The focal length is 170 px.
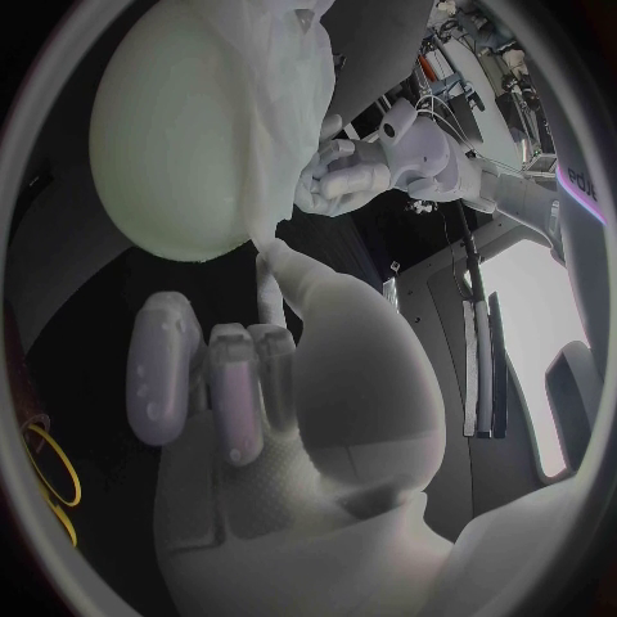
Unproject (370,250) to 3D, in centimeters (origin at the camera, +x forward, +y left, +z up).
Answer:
(255.9, -106.0, 73.8)

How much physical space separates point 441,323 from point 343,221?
57.22 inches

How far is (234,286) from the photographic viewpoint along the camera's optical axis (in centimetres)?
66.8

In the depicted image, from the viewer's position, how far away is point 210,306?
567 millimetres

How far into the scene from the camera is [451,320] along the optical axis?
1402 mm

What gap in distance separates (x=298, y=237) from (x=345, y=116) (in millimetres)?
723

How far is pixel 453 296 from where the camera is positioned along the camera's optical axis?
1.537 meters

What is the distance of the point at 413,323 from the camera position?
1827 mm

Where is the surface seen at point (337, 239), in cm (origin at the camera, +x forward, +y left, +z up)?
(161.0, -32.7, 53.3)

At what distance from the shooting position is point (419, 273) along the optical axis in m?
2.255

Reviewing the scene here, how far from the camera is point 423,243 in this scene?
220.8 cm

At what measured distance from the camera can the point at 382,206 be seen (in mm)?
2203

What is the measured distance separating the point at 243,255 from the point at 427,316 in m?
1.982

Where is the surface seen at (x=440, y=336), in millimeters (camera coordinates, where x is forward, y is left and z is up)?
(1432, -1387, -227)

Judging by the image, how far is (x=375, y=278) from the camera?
2.438 metres
